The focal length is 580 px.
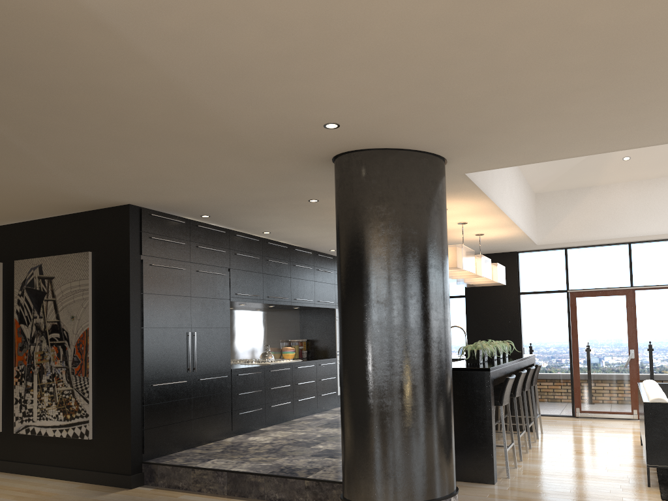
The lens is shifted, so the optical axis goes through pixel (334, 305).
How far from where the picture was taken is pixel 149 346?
573 cm

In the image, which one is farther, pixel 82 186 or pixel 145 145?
pixel 82 186

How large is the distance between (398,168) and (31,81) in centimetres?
235

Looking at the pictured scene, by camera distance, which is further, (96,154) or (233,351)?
(233,351)

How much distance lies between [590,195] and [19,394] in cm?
811

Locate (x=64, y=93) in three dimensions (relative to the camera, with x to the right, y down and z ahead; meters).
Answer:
(-1.44, -1.14, 3.09)

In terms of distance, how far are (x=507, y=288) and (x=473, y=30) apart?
7561 millimetres

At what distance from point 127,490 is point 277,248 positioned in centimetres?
377

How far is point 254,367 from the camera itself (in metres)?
7.35

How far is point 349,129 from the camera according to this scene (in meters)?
3.73

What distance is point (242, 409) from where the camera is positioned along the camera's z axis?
708 cm

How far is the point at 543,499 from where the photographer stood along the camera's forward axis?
15.7 feet

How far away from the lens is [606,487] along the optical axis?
510 cm

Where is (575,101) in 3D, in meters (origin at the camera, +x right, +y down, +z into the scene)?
(1.41, -1.19, 3.36)

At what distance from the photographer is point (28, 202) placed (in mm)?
5463

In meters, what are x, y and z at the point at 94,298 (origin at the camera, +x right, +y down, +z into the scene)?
(-2.39, -0.07, 5.77)

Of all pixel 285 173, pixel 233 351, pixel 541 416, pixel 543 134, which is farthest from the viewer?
pixel 541 416

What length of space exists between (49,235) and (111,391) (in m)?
1.86

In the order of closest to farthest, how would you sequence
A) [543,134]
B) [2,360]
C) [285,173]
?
[543,134] → [285,173] → [2,360]

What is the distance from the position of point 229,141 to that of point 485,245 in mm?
5864

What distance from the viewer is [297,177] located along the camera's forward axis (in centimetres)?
482

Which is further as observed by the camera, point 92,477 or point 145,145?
point 92,477

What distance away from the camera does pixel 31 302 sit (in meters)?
6.15
